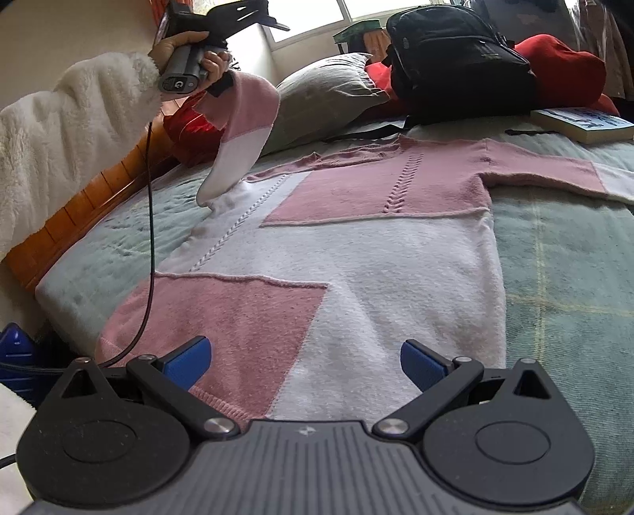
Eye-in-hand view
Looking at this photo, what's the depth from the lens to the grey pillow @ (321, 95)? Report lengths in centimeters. 69.6 cm
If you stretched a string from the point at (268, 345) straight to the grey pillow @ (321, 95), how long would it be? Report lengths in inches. 28.2 in
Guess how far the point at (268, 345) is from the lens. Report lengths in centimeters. 22.8 cm
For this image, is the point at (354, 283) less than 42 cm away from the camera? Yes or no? Yes
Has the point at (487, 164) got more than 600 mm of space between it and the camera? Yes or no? No
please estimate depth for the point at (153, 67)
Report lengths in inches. 9.1 in
